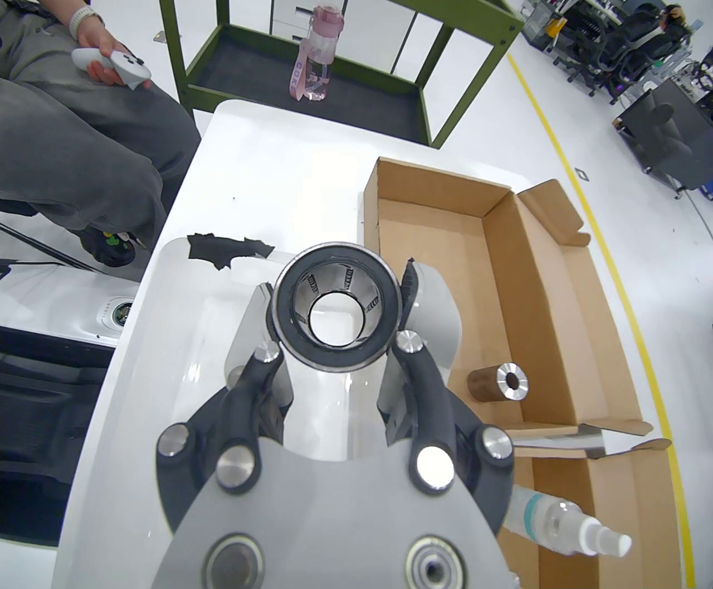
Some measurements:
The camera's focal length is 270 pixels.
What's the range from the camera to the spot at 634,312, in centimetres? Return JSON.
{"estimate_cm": 140.5}
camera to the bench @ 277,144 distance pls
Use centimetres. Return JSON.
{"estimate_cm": 40.5}
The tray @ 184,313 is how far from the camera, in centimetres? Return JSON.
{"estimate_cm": 26.8}
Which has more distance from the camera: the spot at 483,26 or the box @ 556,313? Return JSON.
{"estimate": "spot at 483,26"}
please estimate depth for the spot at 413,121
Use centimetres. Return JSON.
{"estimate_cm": 83.3}
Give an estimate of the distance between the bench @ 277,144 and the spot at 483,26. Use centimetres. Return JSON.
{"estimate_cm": 45.3}
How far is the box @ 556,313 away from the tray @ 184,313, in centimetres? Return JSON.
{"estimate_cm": 43.0}
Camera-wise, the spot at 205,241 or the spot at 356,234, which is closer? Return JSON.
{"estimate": "spot at 205,241"}
